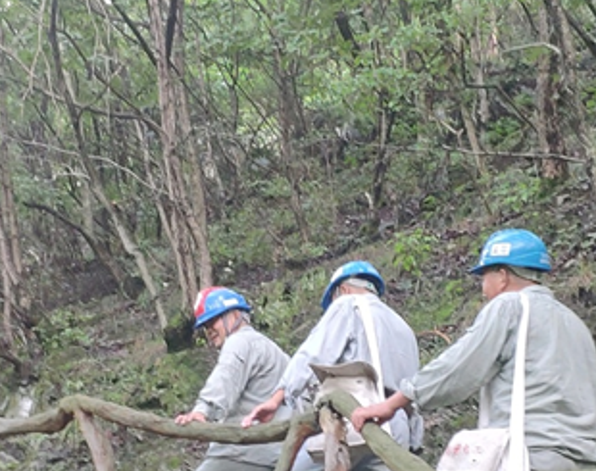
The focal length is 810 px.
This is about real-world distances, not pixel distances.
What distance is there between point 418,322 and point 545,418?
255 inches

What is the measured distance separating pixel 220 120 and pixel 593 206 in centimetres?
799

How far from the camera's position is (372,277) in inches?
182

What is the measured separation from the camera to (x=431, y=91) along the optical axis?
13512 millimetres

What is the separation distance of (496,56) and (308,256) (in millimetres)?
5809

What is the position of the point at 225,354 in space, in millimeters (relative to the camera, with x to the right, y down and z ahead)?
(-446, 737, 4921)

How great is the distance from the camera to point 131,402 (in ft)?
32.6

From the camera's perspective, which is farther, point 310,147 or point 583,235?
point 310,147

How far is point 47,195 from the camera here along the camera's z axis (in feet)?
53.4

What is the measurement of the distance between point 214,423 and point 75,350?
29.8 feet

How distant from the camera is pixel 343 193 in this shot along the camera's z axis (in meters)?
16.1

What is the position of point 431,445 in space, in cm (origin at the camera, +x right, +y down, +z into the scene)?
(126, 198, 753)

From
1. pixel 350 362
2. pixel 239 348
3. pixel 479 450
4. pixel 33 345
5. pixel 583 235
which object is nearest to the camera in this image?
pixel 479 450

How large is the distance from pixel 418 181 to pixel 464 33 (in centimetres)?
324

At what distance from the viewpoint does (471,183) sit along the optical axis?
543 inches

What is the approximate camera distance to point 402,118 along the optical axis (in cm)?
1426

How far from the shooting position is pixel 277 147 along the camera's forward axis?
61.9 ft

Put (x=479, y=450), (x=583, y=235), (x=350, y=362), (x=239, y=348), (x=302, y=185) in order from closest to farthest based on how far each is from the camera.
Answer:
(x=479, y=450) < (x=350, y=362) < (x=239, y=348) < (x=583, y=235) < (x=302, y=185)

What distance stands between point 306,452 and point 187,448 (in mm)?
4931

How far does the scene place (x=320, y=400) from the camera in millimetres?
3901

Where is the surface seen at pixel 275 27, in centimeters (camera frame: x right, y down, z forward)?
(-35, -316, 1257)

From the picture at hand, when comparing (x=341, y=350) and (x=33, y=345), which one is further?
(x=33, y=345)
